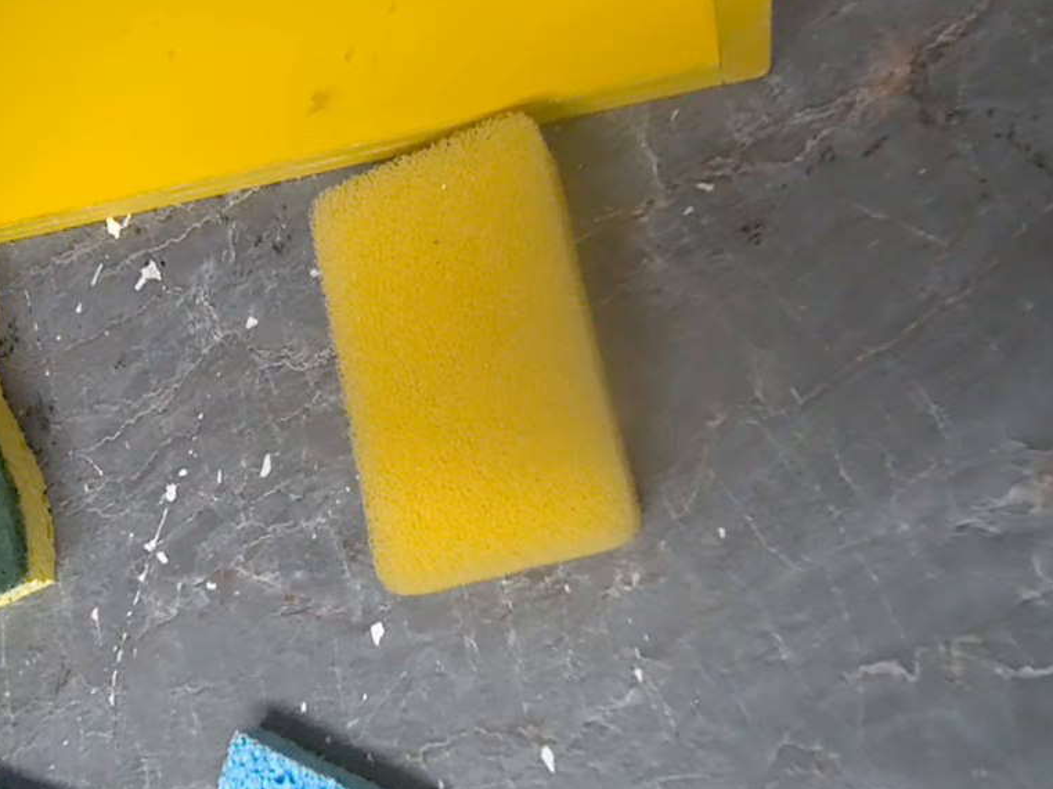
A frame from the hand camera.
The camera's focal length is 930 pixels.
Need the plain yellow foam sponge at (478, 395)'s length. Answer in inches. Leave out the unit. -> 4.4
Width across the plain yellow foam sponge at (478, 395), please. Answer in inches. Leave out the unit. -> 2.7
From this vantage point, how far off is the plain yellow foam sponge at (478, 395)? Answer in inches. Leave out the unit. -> 9.8
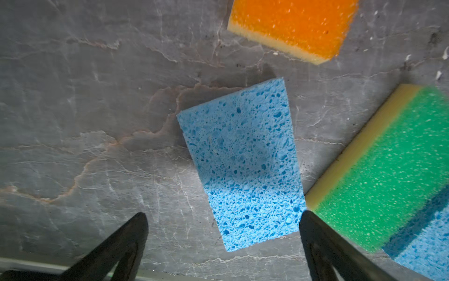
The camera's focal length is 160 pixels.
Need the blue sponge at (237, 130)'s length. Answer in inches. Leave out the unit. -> 4.7
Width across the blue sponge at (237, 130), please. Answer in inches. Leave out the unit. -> 2.9
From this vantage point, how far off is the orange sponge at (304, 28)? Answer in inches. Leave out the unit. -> 3.6
